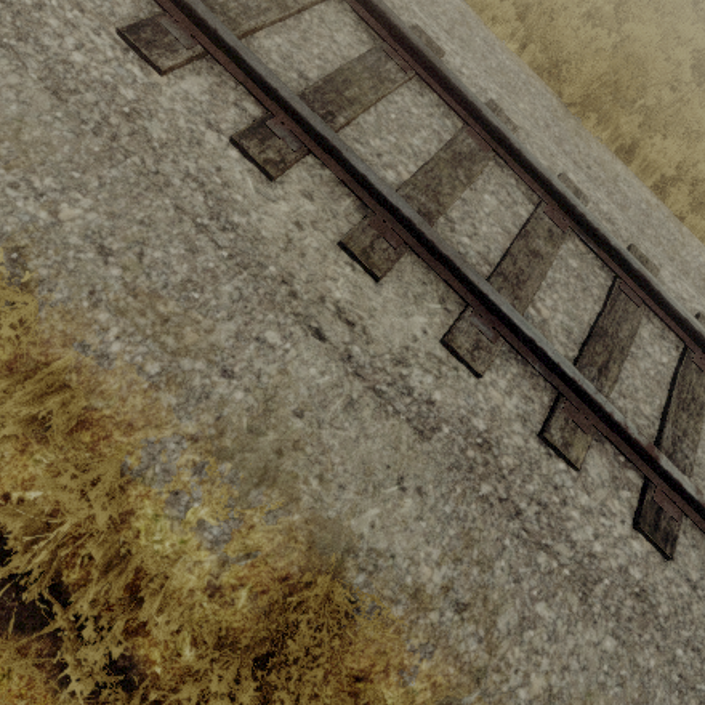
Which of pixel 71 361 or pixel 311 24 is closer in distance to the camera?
pixel 71 361

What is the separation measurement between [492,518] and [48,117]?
3.80 metres

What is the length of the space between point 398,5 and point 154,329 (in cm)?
390

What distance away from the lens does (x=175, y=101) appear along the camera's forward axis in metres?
3.36

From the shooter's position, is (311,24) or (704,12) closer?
(311,24)

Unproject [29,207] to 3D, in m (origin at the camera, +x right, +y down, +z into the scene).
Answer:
(-1.81, -0.83, 2.95)

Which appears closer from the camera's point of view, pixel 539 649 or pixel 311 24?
pixel 539 649

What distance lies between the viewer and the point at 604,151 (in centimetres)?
566

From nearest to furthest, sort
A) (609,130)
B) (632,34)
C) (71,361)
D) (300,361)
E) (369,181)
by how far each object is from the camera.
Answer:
1. (71,361)
2. (300,361)
3. (369,181)
4. (609,130)
5. (632,34)

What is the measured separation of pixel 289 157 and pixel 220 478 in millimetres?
2144

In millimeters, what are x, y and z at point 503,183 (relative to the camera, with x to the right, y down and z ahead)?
(1368, -1527, 4435)

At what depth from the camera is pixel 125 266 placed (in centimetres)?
305

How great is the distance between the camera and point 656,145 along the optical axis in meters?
6.10

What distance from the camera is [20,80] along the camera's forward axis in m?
3.15

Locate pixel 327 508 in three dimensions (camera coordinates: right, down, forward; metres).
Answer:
(-0.13, 0.90, 3.09)

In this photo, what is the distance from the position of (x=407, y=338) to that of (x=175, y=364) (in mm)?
1484

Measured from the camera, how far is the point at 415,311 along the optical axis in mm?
3590

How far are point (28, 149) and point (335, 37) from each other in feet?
8.37

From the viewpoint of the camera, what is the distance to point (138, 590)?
304cm

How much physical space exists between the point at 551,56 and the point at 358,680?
23.2 ft

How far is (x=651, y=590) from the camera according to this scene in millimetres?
3673

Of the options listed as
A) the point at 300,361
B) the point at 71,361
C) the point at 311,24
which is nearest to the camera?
the point at 71,361

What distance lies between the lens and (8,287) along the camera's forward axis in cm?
281
